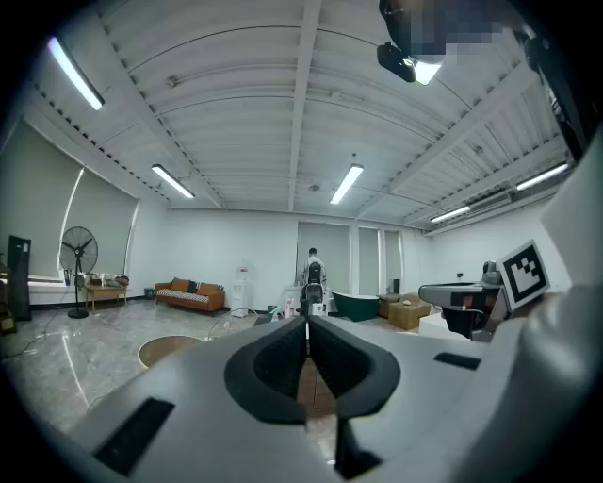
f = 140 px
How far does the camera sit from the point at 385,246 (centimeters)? It's 392.1 centimeters away.
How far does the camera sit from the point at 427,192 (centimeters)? It's 238.2 centimeters away.
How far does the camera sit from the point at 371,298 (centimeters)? It's 295.1 centimeters away.
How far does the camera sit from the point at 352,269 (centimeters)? It's 363.8 centimeters away.
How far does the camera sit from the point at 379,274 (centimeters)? It's 374.9 centimeters away.
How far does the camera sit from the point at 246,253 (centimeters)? It's 333.3 centimeters away.
